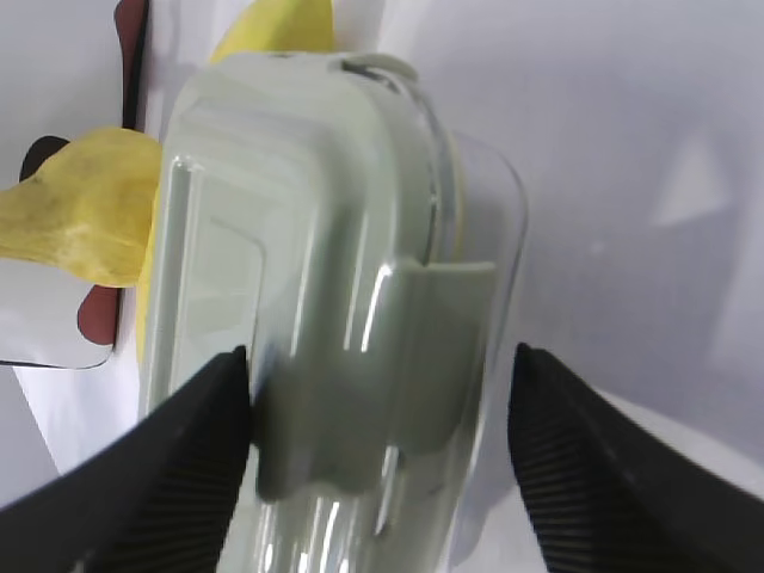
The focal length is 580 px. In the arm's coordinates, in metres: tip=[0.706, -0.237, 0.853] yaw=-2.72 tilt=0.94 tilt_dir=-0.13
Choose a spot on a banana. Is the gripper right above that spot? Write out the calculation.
Banana: at (277, 24)
Going straight down, the gripper lands at: (378, 387)
Gap right in the picture ≈ -0.062 m
Gap up in the picture ≈ 0.098 m
Picture right, in the arm's axes = (cos(yaw), sin(yaw)) = (cos(-2.72), sin(-2.72)) = (-0.912, -0.409)
Picture up, in the arm's axes = (-sin(yaw), cos(yaw)) = (0.409, -0.912)
Move = gap right · picture right + gap up · picture up = -0.062 · (-0.912, -0.409) + 0.098 · (0.409, -0.912) = (0.097, -0.064) m
Target = tip + move = (0.706, -0.237) + (0.097, -0.064) = (0.803, -0.301) m
Length of the move = √(0.097² + (-0.064)²) = 0.116 m
Lined up (within 0.02 m)? 0.116 ≥ 0.02, so no
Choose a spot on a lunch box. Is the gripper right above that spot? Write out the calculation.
Lunch box: at (322, 240)
Going straight down, the gripper lands at: (378, 387)
Gap right in the picture ≈ 0.016 m (measured in the arm's xy plane; from this camera angle, the point appears left of the landing spot)
Gap up in the picture ≈ 0.029 m
Picture right, in the arm's axes = (cos(yaw), sin(yaw)) = (cos(-2.72), sin(-2.72)) = (-0.912, -0.409)
Picture up, in the arm's axes = (-sin(yaw), cos(yaw)) = (0.409, -0.912)
Move = gap right · picture right + gap up · picture up = 0.016 · (-0.912, -0.409) + 0.029 · (0.409, -0.912) = (-0.003, -0.033) m
Target = tip + move = (0.706, -0.237) + (-0.003, -0.033) = (0.703, -0.270) m
Length of the move = √((-0.003)² + (-0.033)²) = 0.033 m
Lined up (within 0.02 m)? 0.033 ≥ 0.02, so no
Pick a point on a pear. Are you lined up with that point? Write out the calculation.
Pear: at (84, 209)
Going straight down, the gripper lands at: (378, 387)
Gap right in the picture ≈ -0.175 m
Gap up in the picture ≈ 0.049 m
Picture right, in the arm's axes = (cos(yaw), sin(yaw)) = (cos(-2.72), sin(-2.72)) = (-0.912, -0.409)
Picture up, in the arm's axes = (-sin(yaw), cos(yaw)) = (0.409, -0.912)
Move = gap right · picture right + gap up · picture up = -0.175 · (-0.912, -0.409) + 0.049 · (0.409, -0.912) = (0.180, 0.027) m
Target = tip + move = (0.706, -0.237) + (0.180, 0.027) = (0.886, -0.210) m
Length of the move = √(0.180² + 0.027²) = 0.182 m
Lined up (within 0.02 m)? 0.182 ≥ 0.02, so no
